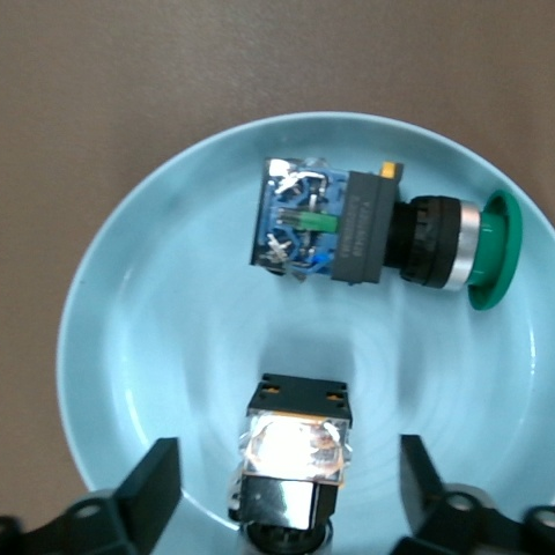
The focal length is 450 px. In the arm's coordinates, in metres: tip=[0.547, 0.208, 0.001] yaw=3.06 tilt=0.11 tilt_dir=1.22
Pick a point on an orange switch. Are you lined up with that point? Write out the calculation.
Orange switch: at (295, 406)
Where the gripper would land: (291, 451)
Offset right in the image ≈ 0.003 m
Offset up in the image ≈ 0.024 m
Image right, in the arm's axes = (cos(yaw), sin(yaw)) = (cos(3.06), sin(3.06)) = (-0.997, 0.082)
Image up, in the arm's axes = (-sin(yaw), cos(yaw)) = (-0.082, -0.997)
Move = offset right × image right + offset up × image up = 0.003 × (-0.997, 0.082) + 0.024 × (-0.082, -0.997) = (-0.005, -0.024) m
New position = tip + move = (0.547, 0.208) + (-0.005, -0.024) = (0.542, 0.184) m
Length of the move = √((-0.005)² + (-0.024)²) = 0.025 m
Lined up (within 0.02 m)? 0.025 ≥ 0.02, so no
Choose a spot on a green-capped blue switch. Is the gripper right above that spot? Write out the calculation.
Green-capped blue switch: at (374, 230)
Where the gripper would land: (291, 451)
Offset right in the image ≈ 0.028 m
Offset up in the image ≈ 0.082 m
Image right, in the arm's axes = (cos(yaw), sin(yaw)) = (cos(3.06), sin(3.06)) = (-0.997, 0.082)
Image up, in the arm's axes = (-sin(yaw), cos(yaw)) = (-0.082, -0.997)
Move = offset right × image right + offset up × image up = 0.028 × (-0.997, 0.082) + 0.082 × (-0.082, -0.997) = (-0.035, -0.079) m
New position = tip + move = (0.547, 0.208) + (-0.035, -0.079) = (0.512, 0.129) m
Length of the move = √((-0.035)² + (-0.079)²) = 0.086 m
Lined up (within 0.02 m)? 0.086 ≥ 0.02, so no
